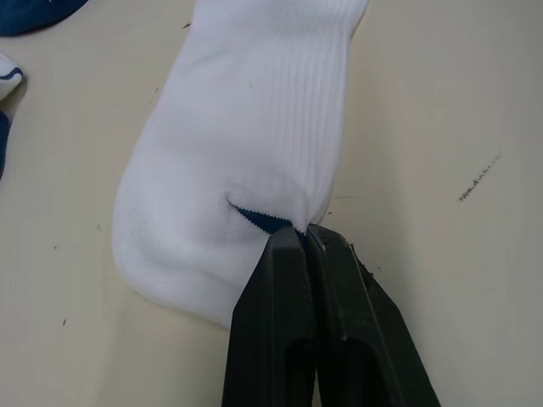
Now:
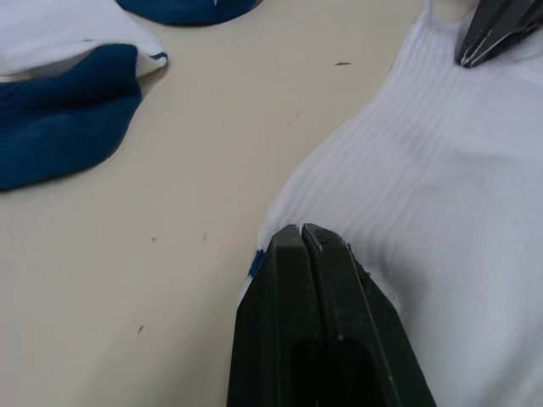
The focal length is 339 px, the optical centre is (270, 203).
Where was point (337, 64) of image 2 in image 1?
[184, 26]
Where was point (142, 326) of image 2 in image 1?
[64, 321]
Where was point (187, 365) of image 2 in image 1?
[108, 334]
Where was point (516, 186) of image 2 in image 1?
[338, 93]
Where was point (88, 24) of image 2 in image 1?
out of view
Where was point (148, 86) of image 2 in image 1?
[13, 108]
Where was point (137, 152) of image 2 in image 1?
[20, 175]
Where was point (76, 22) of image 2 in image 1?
out of view
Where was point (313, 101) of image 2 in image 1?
[167, 71]
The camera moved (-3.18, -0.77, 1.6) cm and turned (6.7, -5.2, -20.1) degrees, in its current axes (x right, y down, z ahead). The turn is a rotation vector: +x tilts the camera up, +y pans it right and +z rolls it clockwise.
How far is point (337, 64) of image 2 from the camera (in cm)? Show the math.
Same point in image 1: (184, 26)
Lens distortion: small
Corrected for the turn = (184, 26) rotated by (-6.7, 5.2, 20.1) degrees = (274, 63)
Shift in x = 274 - 337 = -63 px
Pixels from centre = 274 - 270 = 4 px
Depth = (focal length * move right - pixels from centre * move ahead) / shift = (339 * (-3.18) - 4 * 1.6) / (-63) = (-1078.02 - 6.4) / (-63) = -1084.42 / (-63) = 17.2 cm
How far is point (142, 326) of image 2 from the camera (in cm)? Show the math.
Same point in image 1: (64, 321)
Lens distortion: small
Corrected for the turn = (64, 321) rotated by (-6.7, 5.2, 20.1) degrees = (64, 286)
Shift in x = 64 - 142 = -78 px
Pixels from centre = 64 - 270 = -206 px
Depth = (focal length * move right - pixels from centre * move ahead) / shift = (339 * (-3.18) - (-206) * 1.6) / (-78) = (-1078.02 - (-329.6)) / (-78) = -748.42 / (-78) = 9.6 cm
